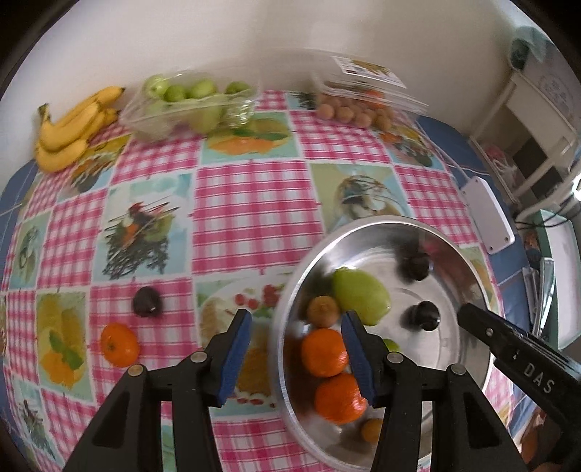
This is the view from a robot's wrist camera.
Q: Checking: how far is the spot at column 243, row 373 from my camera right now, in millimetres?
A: 151 millimetres
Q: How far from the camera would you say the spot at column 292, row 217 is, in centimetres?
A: 20.8 centimetres
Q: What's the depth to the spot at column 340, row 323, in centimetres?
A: 16.6 centimetres
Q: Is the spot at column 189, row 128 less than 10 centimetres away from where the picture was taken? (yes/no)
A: no
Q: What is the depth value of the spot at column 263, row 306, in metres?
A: 0.173 metres
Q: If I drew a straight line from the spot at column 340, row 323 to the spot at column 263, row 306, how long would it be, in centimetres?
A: 6.2 centimetres
